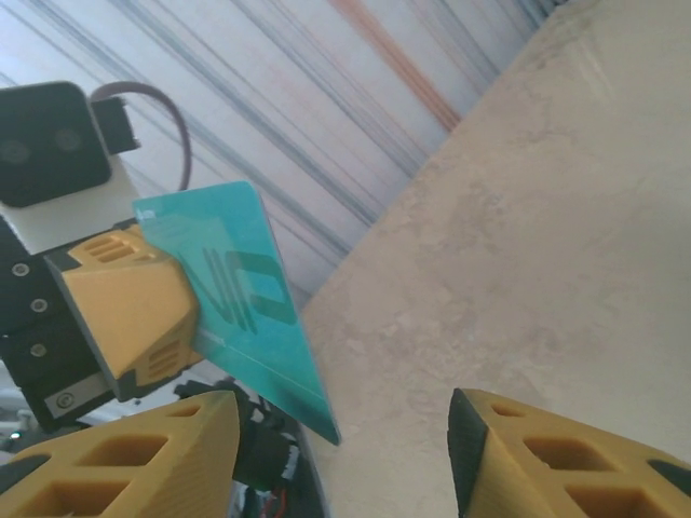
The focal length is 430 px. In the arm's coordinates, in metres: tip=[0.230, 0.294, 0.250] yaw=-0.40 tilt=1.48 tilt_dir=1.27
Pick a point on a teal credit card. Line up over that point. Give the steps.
Teal credit card: pixel (214, 227)
Going straight down, the gripper lands at: (346, 409)
Gap right in the picture ≈ 0.006 m (as if seen from straight overhead; perspective puts the point's pixel left of the landing spot)
Gap up in the picture ≈ 0.018 m
Picture right, in the arm's axes = (cos(yaw), sin(yaw)) = (cos(-0.40), sin(-0.40)) = (0.921, -0.389)
Picture up, in the arm's axes = (-sin(yaw), cos(yaw)) = (0.389, 0.921)
Move = gap right × picture right + gap up × picture up = 0.006 × (0.921, -0.389) + 0.018 × (0.389, 0.921) = (0.013, 0.014) m
New position = tip + move = (0.230, 0.294) + (0.013, 0.014) = (0.243, 0.308) m
Distance to move = √(0.013² + 0.014²) = 0.019 m
Lined up already (within 0.02 m)? 0.019 < 0.02, so yes
